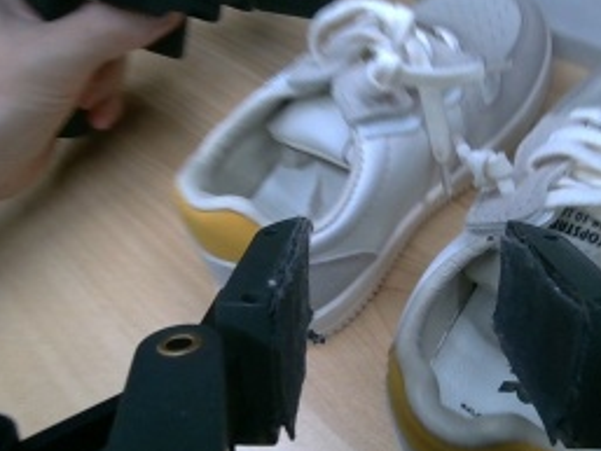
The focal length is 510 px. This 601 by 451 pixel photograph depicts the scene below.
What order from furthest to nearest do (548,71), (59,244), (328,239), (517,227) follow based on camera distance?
1. (59,244)
2. (548,71)
3. (328,239)
4. (517,227)

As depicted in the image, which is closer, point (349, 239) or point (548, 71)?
point (349, 239)

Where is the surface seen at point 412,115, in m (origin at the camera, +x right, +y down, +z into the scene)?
(0.036, -0.035, 0.160)

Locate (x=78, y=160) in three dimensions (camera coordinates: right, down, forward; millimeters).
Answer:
(-111, -33, 273)

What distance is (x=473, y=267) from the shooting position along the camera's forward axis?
13.3 centimetres

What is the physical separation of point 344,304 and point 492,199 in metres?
0.062

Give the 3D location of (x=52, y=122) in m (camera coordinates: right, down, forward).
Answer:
(-0.099, -0.041, 0.220)

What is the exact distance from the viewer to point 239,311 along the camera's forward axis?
0.075m

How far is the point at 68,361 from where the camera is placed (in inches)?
8.59

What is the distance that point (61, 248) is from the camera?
0.249 meters

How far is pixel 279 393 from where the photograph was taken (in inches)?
3.04

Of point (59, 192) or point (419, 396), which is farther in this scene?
point (59, 192)

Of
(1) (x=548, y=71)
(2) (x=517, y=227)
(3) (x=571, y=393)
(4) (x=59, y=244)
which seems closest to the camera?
(3) (x=571, y=393)

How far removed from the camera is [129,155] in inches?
10.35

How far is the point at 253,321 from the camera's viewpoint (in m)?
0.075

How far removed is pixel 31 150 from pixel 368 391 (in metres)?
0.169

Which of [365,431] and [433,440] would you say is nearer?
[433,440]

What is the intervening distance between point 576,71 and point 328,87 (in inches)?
4.21

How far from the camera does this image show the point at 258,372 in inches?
3.00

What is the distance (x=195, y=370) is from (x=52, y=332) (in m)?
0.187

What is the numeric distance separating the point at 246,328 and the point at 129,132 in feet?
0.720

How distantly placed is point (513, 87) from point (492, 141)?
2.1cm

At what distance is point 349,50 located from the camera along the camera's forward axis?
0.169m
